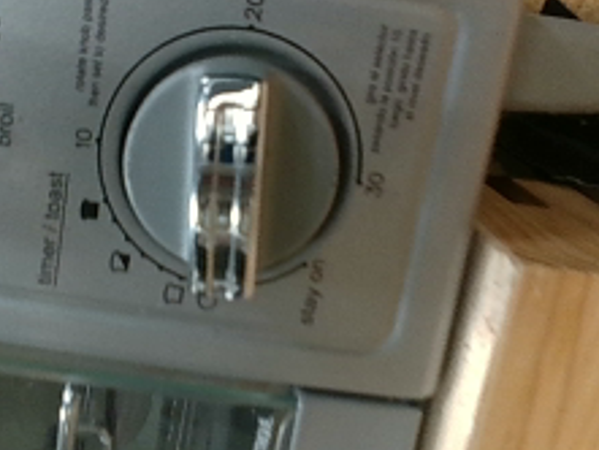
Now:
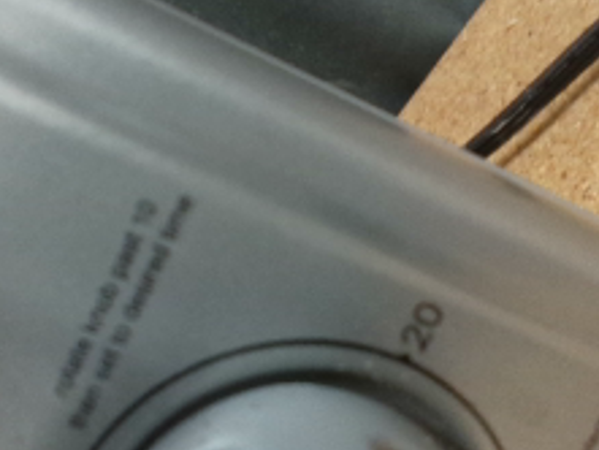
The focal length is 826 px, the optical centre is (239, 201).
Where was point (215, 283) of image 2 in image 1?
[136, 10]
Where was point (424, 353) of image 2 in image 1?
[260, 22]
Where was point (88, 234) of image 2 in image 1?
[65, 1]
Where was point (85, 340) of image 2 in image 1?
[82, 58]
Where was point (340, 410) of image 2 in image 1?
[218, 60]
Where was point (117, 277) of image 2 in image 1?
[87, 21]
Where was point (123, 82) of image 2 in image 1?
out of view
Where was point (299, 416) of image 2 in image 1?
[196, 67]
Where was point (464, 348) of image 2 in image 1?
[283, 13]
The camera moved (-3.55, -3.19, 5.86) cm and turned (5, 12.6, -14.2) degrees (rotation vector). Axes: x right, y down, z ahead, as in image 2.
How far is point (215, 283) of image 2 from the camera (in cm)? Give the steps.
Match in image 1: (136, 10)
Lens distortion: small
With the camera's turn undone = (136, 10) rotated by (-5, -12.6, 14.2) degrees = (-7, 34)
Parallax in y = 34 - 283 = -249 px
Pixels from centre = 34 - 201 = -167 px
Depth = (focal length * move down - pixels from centre * move ahead) / parallax = (826 * (-3.19) - (-167) * 5.86) / (-249) = (-2634.94 - (-978.62)) / (-249) = -1656.32 / (-249) = 6.7 cm
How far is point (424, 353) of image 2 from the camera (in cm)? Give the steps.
Match in image 1: (260, 22)
Lens distortion: small
With the camera's turn undone = (260, 22) rotated by (-5, -12.6, 14.2) degrees = (114, 82)
Parallax in x = 114 - 424 = -310 px
Pixels from centre = 114 - 239 = -125 px
Depth = (focal length * move right - pixels from centre * move ahead) / parallax = (826 * (-3.55) - (-125) * 5.86) / (-310) = (-2932.3 - (-732.5)) / (-310) = -2199.8 / (-310) = 7.1 cm
